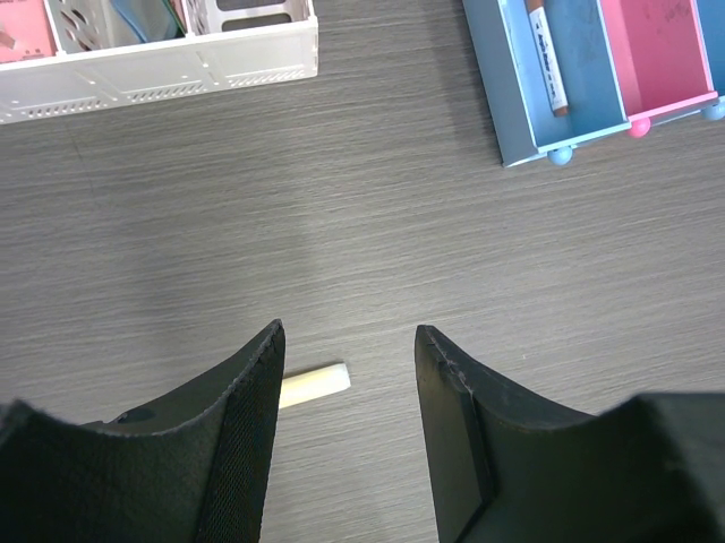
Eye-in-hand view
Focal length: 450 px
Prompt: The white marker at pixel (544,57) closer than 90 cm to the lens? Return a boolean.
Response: true

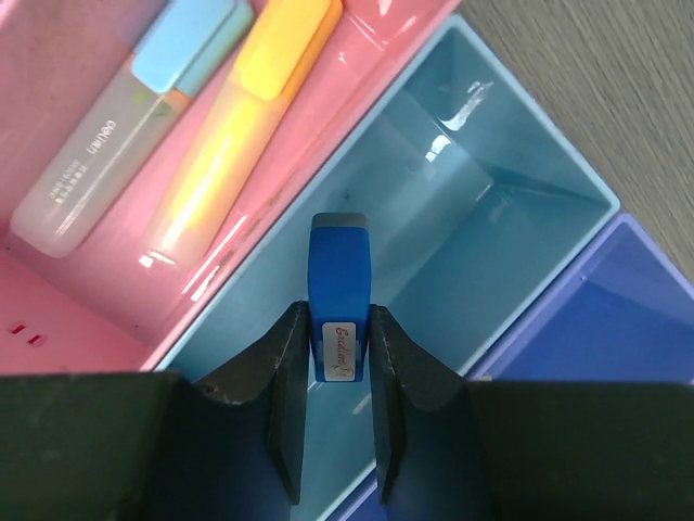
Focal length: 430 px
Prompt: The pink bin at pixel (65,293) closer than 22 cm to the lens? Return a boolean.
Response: true

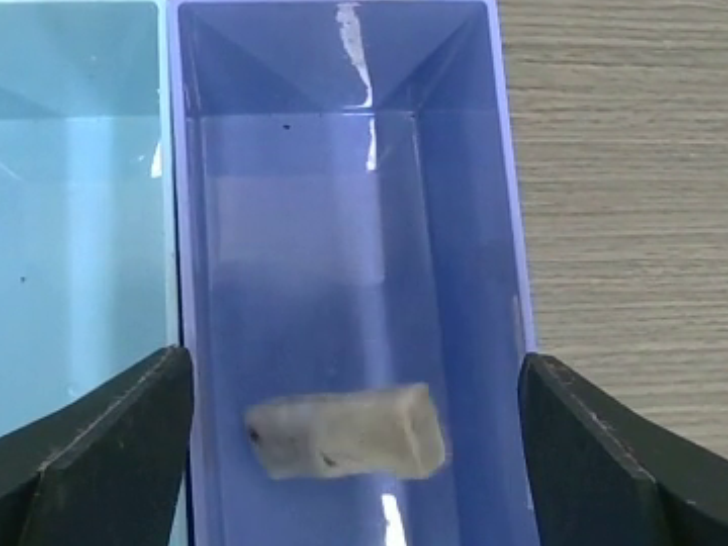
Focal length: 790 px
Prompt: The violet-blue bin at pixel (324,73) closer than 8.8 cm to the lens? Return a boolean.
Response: false

